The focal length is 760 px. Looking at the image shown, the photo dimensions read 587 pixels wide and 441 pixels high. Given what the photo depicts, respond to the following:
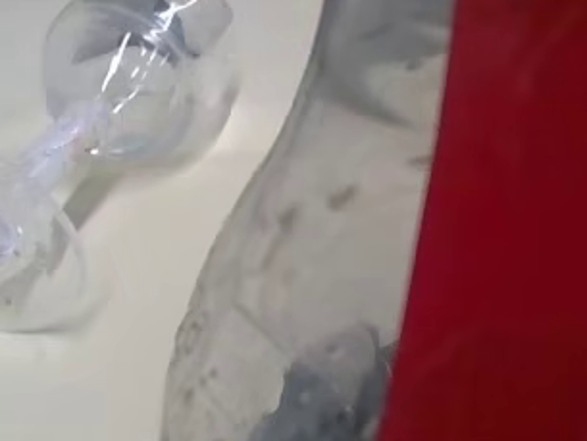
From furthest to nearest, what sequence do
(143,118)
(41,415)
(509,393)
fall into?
(143,118)
(41,415)
(509,393)

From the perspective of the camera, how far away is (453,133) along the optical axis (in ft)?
0.30

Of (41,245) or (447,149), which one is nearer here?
(447,149)

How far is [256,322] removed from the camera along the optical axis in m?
0.12

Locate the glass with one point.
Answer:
(70, 143)

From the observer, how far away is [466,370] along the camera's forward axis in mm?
81

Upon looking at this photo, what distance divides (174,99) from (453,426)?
11.17 inches

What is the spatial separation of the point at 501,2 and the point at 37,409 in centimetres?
20.0

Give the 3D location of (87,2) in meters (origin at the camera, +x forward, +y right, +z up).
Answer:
(0.349, -0.086, 0.093)

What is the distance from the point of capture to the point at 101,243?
0.31 metres

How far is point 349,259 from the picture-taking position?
4.54 inches

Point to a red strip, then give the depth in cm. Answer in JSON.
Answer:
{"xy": [541, 328], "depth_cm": 8.2}

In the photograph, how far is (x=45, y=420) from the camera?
0.24 m

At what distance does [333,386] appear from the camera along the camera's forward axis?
0.09 meters

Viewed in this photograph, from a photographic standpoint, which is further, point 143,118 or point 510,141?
point 143,118

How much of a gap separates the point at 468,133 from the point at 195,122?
10.76 inches

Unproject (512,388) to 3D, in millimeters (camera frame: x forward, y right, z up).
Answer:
(79, 24, -18)

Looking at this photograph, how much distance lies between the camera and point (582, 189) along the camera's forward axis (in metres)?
0.09
